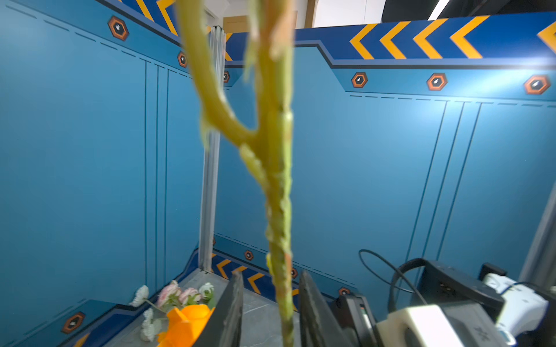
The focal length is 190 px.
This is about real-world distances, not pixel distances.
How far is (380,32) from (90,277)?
101.3cm

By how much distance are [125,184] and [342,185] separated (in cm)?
65.6

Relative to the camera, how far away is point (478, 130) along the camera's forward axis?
0.51 meters

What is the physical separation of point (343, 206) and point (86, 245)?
729 mm

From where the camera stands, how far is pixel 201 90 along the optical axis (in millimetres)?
78

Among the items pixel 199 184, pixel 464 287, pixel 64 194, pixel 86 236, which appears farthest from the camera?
pixel 199 184

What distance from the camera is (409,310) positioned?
122mm

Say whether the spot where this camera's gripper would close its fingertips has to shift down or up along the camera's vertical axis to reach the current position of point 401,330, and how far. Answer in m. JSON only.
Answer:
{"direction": "down", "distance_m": 0.050}

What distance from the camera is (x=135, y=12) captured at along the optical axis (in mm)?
491

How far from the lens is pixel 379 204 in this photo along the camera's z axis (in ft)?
2.03

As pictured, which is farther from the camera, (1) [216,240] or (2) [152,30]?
(1) [216,240]

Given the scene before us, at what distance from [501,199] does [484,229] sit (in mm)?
85

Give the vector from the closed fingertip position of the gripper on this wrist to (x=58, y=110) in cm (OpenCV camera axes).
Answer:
(-43.0, -16.3, 30.1)

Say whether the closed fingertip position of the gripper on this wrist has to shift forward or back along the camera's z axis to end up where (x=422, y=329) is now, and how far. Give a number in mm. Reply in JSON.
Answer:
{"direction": "forward", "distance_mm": 18}

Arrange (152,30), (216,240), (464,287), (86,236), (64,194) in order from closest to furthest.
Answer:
1. (464,287)
2. (64,194)
3. (86,236)
4. (152,30)
5. (216,240)

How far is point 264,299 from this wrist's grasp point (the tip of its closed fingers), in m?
0.80

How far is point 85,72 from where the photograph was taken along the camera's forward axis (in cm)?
42.3

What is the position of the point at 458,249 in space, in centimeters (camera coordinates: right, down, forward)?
(53.6, 21.1, 55.4)

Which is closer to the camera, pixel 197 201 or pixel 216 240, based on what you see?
pixel 197 201

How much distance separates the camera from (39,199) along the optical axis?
39.3 cm

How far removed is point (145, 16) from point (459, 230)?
40.15 inches

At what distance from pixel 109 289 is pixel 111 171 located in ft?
1.05

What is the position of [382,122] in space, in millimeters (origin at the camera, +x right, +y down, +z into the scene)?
(339, -135, 589)

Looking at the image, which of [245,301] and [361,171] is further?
[361,171]

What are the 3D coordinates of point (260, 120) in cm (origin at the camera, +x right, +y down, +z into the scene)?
(-0.4, -1.6, 6.9)

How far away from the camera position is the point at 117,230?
547 mm

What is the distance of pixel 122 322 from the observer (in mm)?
601
